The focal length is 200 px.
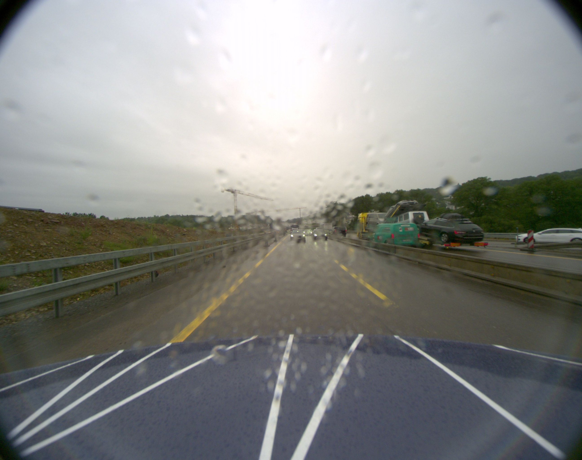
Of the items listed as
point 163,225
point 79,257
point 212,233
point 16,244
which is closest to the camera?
point 16,244

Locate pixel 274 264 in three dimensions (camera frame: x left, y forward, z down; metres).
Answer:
(0.88, 9.97, 1.55)

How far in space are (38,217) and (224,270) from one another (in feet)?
36.4

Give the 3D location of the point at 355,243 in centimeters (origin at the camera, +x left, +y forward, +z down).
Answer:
(-551, 1788, 96)

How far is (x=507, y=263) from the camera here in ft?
29.1

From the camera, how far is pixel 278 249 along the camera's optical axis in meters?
17.0

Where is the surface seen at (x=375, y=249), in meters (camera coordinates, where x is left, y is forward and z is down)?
(-5.46, 13.41, 1.13)

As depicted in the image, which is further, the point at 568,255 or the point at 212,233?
the point at 212,233

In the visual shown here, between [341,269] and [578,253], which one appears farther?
[578,253]

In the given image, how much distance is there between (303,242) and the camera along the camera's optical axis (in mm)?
23623

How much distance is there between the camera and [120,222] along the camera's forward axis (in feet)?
52.1

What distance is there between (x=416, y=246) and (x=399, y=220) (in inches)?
285

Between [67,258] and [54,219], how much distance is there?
13.1 feet

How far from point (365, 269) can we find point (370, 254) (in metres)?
4.57

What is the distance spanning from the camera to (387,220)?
20722 mm

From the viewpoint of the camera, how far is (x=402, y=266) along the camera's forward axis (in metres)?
9.65

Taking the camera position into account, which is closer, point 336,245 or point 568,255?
point 568,255

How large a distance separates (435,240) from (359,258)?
20.9 feet

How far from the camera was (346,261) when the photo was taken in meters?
10.2

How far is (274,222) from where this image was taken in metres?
48.1

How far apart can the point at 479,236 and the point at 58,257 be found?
20.8 metres

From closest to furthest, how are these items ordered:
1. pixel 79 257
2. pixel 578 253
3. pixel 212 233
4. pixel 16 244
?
1. pixel 16 244
2. pixel 79 257
3. pixel 578 253
4. pixel 212 233

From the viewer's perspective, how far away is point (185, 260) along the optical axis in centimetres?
807
